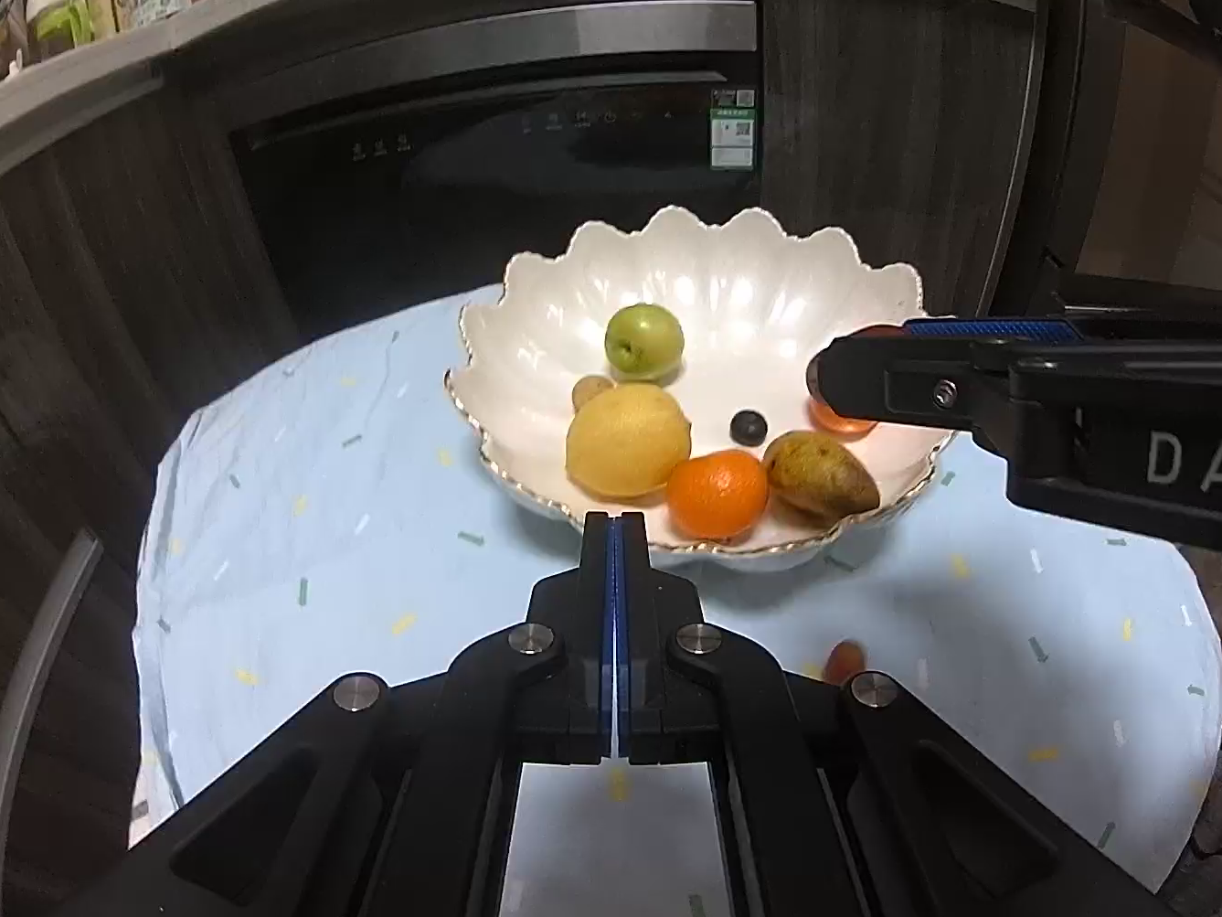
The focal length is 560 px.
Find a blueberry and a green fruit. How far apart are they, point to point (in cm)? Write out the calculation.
Blueberry: pixel (748, 425), depth: about 30.1 cm
Green fruit: pixel (646, 338), depth: about 32.5 cm
Difference in the image plane: about 7.3 cm
Depth difference = 32.5 - 30.1 = 2.4 cm
Total distance = sqrt(difference in the image plane^2 + depth difference^2) = sqrt(7.3^2 + 2.4^2) = 7.7 cm
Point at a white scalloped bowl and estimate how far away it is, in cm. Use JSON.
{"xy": [758, 297], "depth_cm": 38.6}
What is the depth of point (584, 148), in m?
0.524
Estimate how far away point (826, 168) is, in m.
0.522
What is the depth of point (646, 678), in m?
0.073
